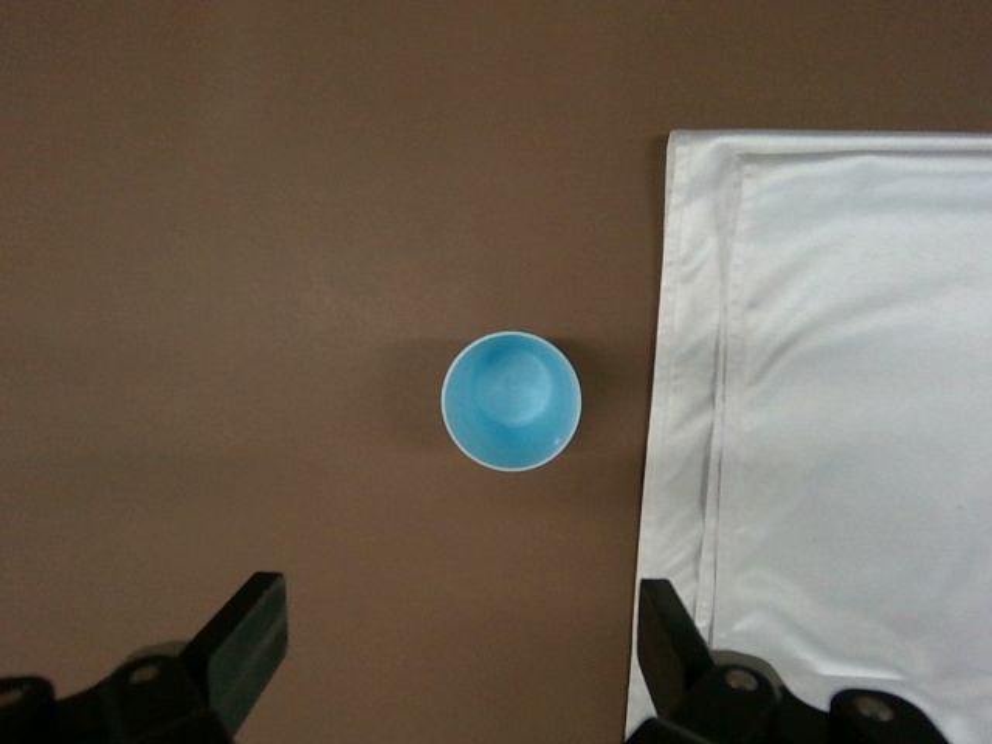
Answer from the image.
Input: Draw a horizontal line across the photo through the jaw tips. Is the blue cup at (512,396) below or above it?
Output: The blue cup at (512,396) appears above the jaw tips in the photo.
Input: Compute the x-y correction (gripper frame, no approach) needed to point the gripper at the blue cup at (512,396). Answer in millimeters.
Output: Move the gripper 18 millimeters to the right and 29 millimeters up.
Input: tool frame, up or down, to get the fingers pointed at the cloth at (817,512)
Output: In the gripper's own frame, the vertical direction toward the cloth at (817,512) is down.
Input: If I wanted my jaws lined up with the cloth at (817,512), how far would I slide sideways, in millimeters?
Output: 225 millimeters to the right.
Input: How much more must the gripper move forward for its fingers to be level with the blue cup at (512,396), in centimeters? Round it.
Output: 25 centimeters forward.
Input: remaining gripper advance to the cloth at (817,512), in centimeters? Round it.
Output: 24 centimeters more.
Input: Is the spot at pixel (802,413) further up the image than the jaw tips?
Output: Yes.
